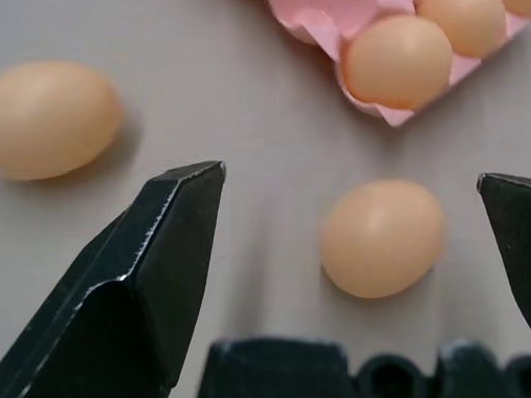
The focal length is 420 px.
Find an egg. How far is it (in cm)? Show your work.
Location: (60, 112)
Opposite edges: (59, 62), (59, 175)
Size in the image = 175 - 62 = 113 px
Real size ~ 3.7 cm
Distance = focal length * real size / size in the image = 420 * 3.7 / 113 = 13.8 cm
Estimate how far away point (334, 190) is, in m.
0.168
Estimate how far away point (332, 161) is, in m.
0.175
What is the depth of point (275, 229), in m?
0.155
